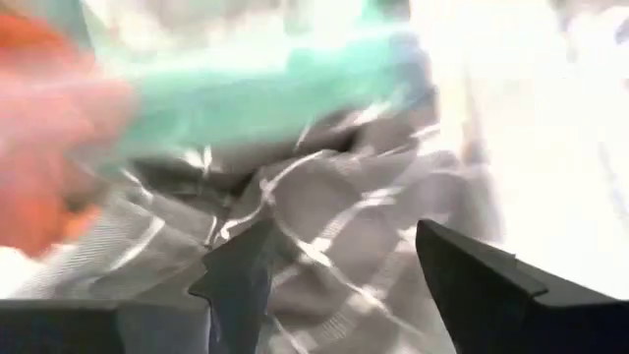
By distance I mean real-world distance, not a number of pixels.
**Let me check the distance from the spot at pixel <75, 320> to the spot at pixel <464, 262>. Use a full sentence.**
The spot at pixel <464, 262> lies at a distance from the spot at pixel <75, 320> of about 7.7 centimetres.

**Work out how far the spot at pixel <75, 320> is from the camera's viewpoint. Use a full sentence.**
The camera's distance to the spot at pixel <75, 320> comes out to 3.4 centimetres.

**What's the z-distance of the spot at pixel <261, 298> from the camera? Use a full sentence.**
Along the camera's viewing axis, the spot at pixel <261, 298> is 9.0 centimetres out.

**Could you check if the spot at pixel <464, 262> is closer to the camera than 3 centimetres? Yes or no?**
no

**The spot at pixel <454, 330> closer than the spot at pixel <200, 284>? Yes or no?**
no

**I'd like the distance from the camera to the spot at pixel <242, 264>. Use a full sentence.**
The z-distance from the camera to the spot at pixel <242, 264> is 7.4 centimetres.

